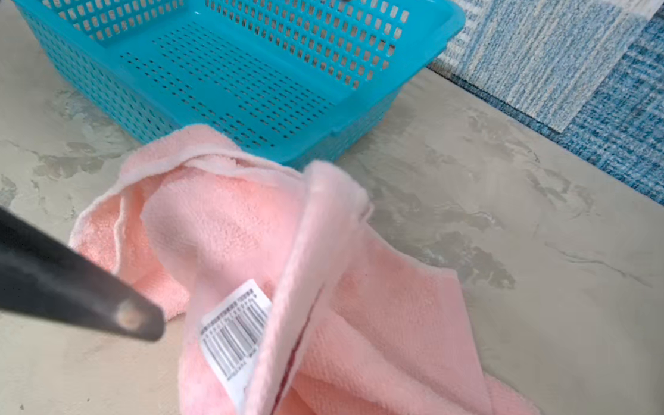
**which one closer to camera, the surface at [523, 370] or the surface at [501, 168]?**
The surface at [523, 370].

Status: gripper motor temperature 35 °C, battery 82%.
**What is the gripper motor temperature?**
The gripper motor temperature is 35 °C.

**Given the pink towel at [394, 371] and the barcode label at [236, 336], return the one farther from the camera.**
The pink towel.

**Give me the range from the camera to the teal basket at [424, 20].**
14.9 inches.

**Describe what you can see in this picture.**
A crumpled pink towel with a white barcode label lies on a mottled pale surface, in front of an empty blue-teal plastic basket with holes in it. A dark gripper finger reaches in from the left. A blue and white patterned area fills the top right corner.

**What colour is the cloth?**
Light pink.

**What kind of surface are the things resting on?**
They are on a pale, beige-grey surface with darker, stone-like patches.

